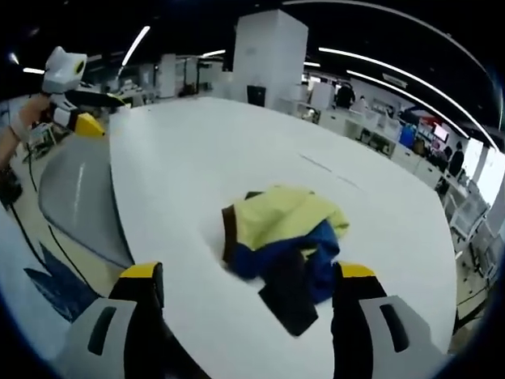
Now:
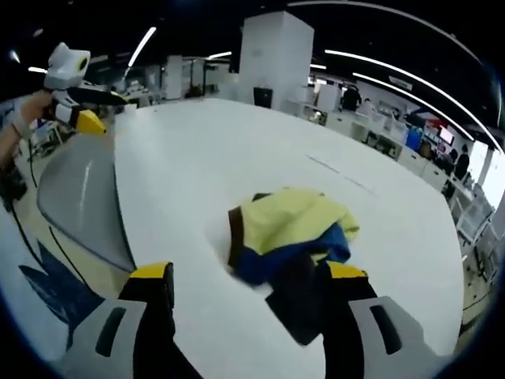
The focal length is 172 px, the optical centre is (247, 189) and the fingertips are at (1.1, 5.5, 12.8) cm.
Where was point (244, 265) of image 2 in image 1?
[238, 260]
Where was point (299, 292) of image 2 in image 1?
[290, 286]
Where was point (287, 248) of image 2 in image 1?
[278, 244]
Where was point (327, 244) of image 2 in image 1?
[316, 239]
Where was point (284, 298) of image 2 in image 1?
[274, 294]
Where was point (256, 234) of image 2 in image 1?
[249, 231]
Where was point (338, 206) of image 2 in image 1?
[328, 204]
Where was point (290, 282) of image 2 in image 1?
[280, 277]
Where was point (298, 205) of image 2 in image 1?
[288, 203]
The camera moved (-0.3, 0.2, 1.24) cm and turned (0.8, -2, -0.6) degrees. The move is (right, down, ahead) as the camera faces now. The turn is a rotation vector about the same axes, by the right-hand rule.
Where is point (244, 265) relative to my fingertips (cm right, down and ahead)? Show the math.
Same point in image 1: (238, 260)
Lens distortion: small
With the camera's turn undone = (238, 260) rotated by (-0.8, 2, 0.6) degrees = (243, 263)
Shift in y = 263 − 265 = -2 px, too small to triangulate
Depth ≈ 21.0 cm
Right of the camera ≈ -0.4 cm
Down from the camera ≈ 9.9 cm
From the fingertips = (right, down, depth) − fingertips = (-0.4, 9.9, 21.0) − (1.1, 5.5, 12.8) = (-1.5, 4.4, 8.2) cm
Between the fingers? no
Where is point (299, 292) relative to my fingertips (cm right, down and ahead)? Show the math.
Same point in image 1: (290, 286)
Lens distortion: too large to triangulate
Depth ≈ 17.9 cm
Right of the camera ≈ 6.5 cm
Down from the camera ≈ 12.8 cm
From the fingertips = (right, down, depth) − fingertips = (6.5, 12.8, 17.9) − (1.1, 5.5, 12.8) = (5.4, 7.3, 5.1) cm
Between the fingers? no
